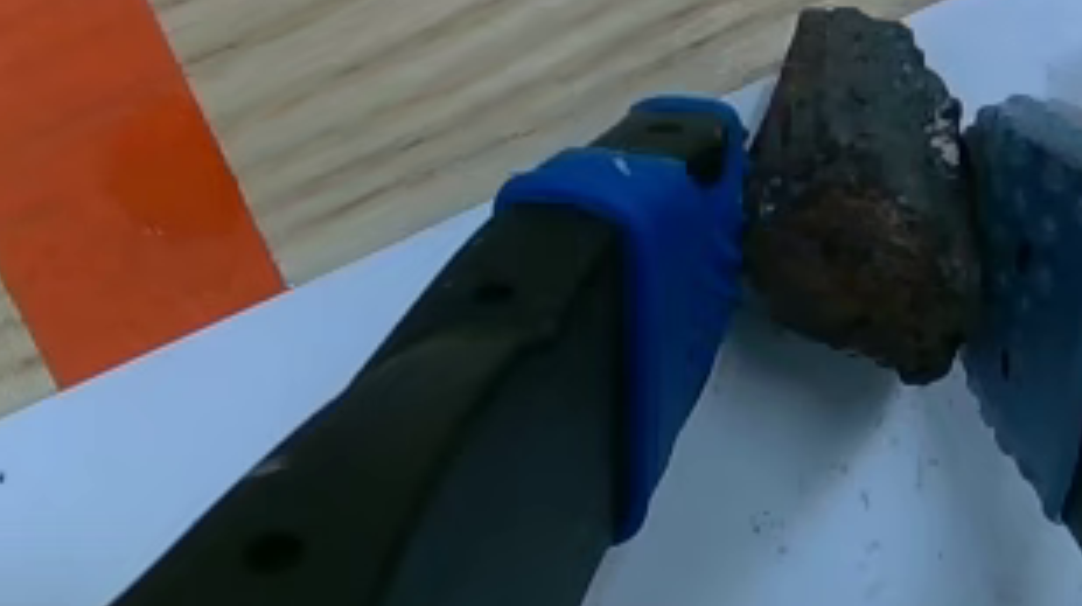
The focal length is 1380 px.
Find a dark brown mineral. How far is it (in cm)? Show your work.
Position in the image: (863, 204)
Edge pixels: (863, 15), (863, 352)
Size in pixels = 352 - 15 = 337 px
Actual size ~ 3.0 cm
Depth = focal length * actual size / size in pixels = 1380 * 3.0 / 337 = 12.3 cm
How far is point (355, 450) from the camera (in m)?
0.08
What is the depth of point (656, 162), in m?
0.12
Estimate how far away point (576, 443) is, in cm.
10.7
